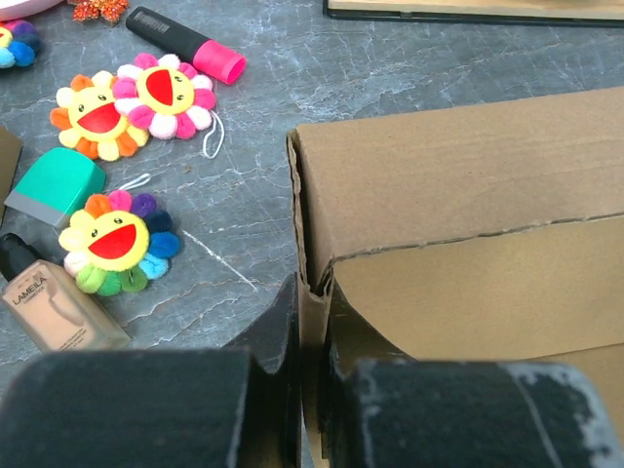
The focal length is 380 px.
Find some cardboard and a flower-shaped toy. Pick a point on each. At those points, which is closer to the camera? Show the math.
Cardboard: pixel (10, 141), depth: about 26.8 cm
Flower-shaped toy: pixel (120, 241), depth: about 24.3 cm
Compare the depths: 24.3 < 26.8
Answer: flower-shaped toy
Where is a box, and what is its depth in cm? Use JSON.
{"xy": [464, 224], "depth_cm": 8.6}
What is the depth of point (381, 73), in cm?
31.1
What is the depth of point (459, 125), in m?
0.11
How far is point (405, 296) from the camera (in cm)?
17.1
